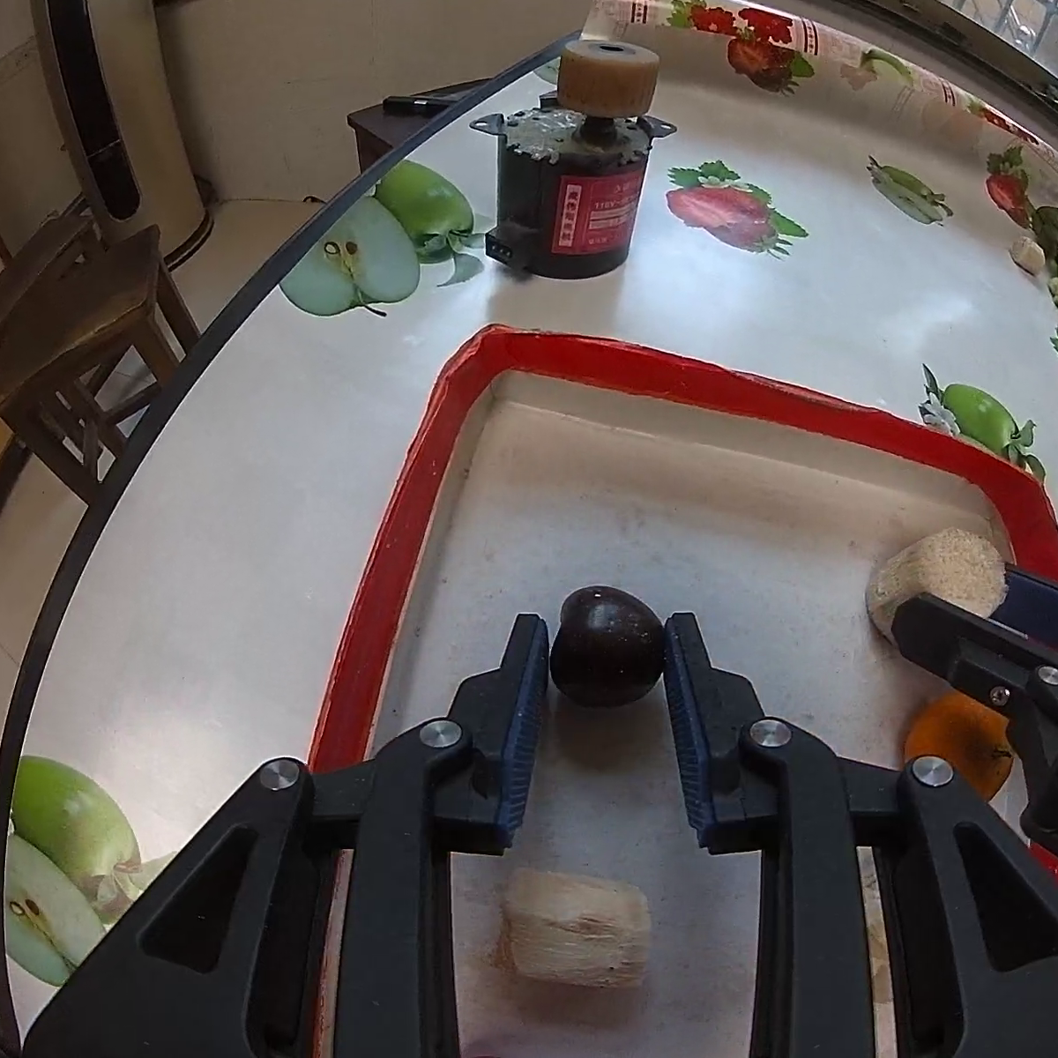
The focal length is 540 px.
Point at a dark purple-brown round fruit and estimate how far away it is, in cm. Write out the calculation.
Location: (606, 652)
Endpoints: (607, 586), (607, 708)
Size in pixels = 708 - 586 = 122 px
Physical size ≈ 2.8 cm
Depth = focal length · physical size / size in pixels = 540 · 2.8 / 122 = 12.4 cm
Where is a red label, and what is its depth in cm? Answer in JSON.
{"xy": [573, 206], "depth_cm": 17.6}
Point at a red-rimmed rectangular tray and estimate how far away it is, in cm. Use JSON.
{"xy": [718, 378], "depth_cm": 15.1}
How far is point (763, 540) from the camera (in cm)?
15.6
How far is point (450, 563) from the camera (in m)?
0.141
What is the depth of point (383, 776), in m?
0.068
